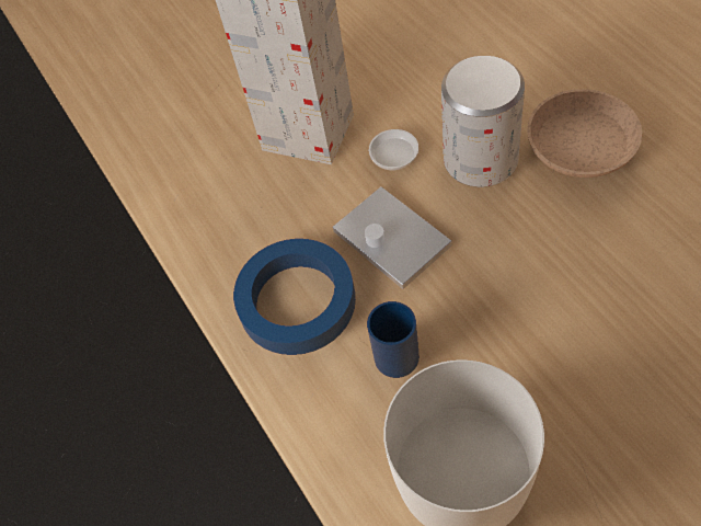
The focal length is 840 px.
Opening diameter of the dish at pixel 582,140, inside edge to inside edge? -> 10.3 centimeters.
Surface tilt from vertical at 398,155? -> 90°.
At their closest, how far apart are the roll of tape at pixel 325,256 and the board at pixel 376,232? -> 2.2 centimeters.
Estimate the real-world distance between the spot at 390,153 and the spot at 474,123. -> 13.3 centimeters.
